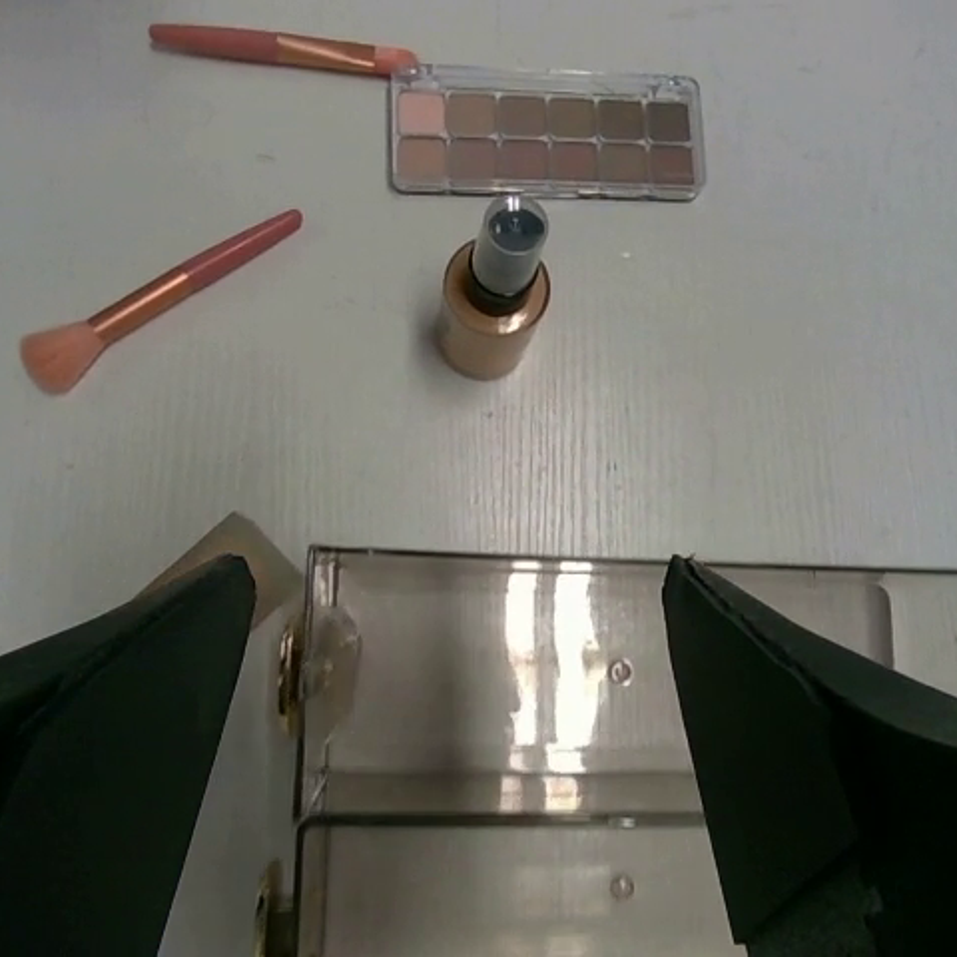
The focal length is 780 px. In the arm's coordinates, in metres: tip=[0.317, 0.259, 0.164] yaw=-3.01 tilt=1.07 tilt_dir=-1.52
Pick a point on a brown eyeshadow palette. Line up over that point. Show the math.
Brown eyeshadow palette: at (477, 130)
Spot straight below the gripper: (418, 604)
Offset right in the picture ≈ 0.020 m
Offset up in the picture ≈ 0.195 m
Picture right, in the arm's axes = (cos(yaw), sin(yaw)) = (cos(-3.01), sin(-3.01)) = (-0.991, -0.131)
Picture up, in the arm's axes = (-sin(yaw), cos(yaw)) = (0.131, -0.991)
Move = offset right × picture right + offset up × picture up = 0.020 × (-0.991, -0.131) + 0.195 × (0.131, -0.991) = (0.006, -0.196) m
New position = tip + move = (0.317, 0.259) + (0.006, -0.196) = (0.323, 0.063) m
Distance to move = √(0.006² + (-0.196)²) = 0.196 m
Lined up already (within 0.02 m)? 0.196 ≥ 0.02, so no
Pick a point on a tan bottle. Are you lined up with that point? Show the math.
Tan bottle: at (495, 278)
Spot straight below the gripper: (418, 604)
Offset right in the picture ≈ 0.018 m
Offset up in the picture ≈ 0.096 m
Picture right, in the arm's axes = (cos(yaw), sin(yaw)) = (cos(-3.01), sin(-3.01)) = (-0.991, -0.131)
Picture up, in the arm's axes = (-sin(yaw), cos(yaw)) = (0.131, -0.991)
Move = offset right × picture right + offset up × picture up = 0.018 × (-0.991, -0.131) + 0.096 × (0.131, -0.991) = (-0.005, -0.097) m
New position = tip + move = (0.317, 0.259) + (-0.005, -0.097) = (0.312, 0.162) m
Distance to move = √((-0.005)² + (-0.097)²) = 0.097 m
Lined up (within 0.02 m)? 0.097 ≥ 0.02, so no
